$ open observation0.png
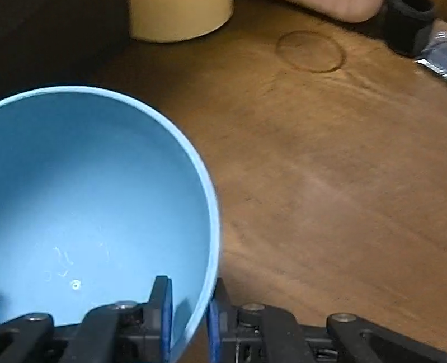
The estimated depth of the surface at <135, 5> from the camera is 415 mm.
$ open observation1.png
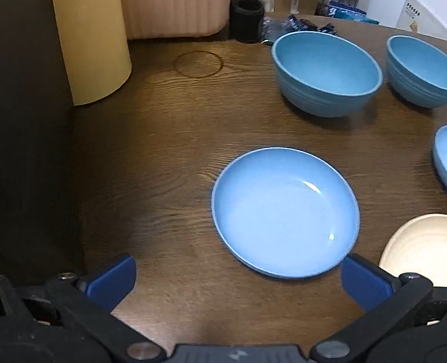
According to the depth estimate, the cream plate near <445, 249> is 306 mm from the camera.
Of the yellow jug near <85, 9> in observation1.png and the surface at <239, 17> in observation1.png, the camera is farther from the surface at <239, 17> in observation1.png.
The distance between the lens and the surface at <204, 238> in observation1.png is 325 mm.
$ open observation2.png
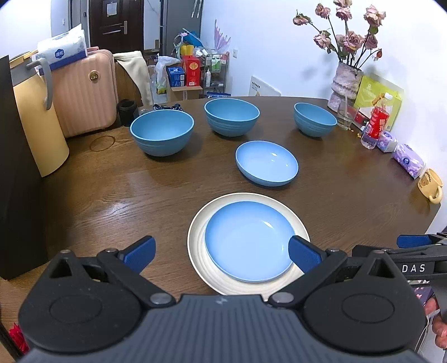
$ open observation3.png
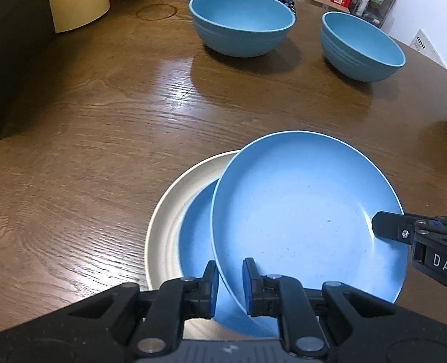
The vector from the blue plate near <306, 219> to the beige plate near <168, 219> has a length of 115 mm.
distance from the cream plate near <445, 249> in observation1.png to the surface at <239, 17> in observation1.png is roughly 465 mm
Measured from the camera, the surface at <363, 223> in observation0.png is 323 mm away.
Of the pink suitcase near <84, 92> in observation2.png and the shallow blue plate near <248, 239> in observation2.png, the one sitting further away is the pink suitcase.
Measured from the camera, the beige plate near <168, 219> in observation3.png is 230 mm away.
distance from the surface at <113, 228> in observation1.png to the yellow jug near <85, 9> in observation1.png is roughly 261 mm
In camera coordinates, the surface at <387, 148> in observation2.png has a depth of 626 mm.
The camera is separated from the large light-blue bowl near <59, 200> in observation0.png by 197 mm.
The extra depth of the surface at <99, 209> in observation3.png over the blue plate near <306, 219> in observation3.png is 59 mm.
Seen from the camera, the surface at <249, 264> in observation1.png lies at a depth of 281 mm.
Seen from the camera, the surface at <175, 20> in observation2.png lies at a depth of 2209 mm.
